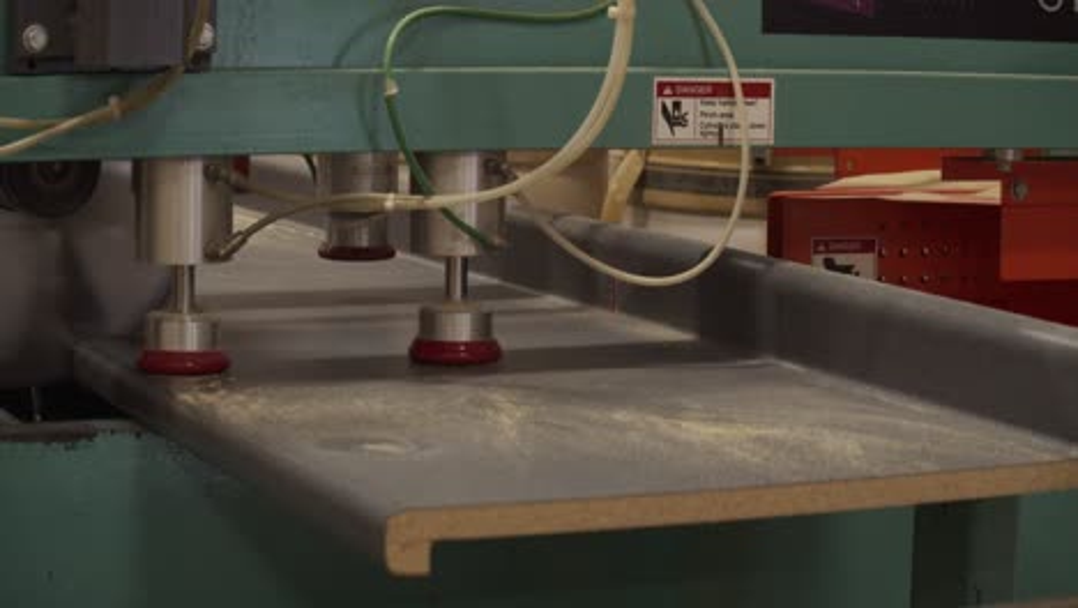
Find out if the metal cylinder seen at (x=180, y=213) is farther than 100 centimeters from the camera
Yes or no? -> Yes
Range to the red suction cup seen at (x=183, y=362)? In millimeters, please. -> 2286 millimeters
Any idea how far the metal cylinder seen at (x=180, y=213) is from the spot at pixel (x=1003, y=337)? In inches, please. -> 23.4 inches
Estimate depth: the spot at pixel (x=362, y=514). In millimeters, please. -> 1855 millimeters
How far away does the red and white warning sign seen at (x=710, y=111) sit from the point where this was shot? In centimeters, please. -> 236.2 centimeters
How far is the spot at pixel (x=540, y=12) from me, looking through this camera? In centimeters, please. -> 229.9 centimeters
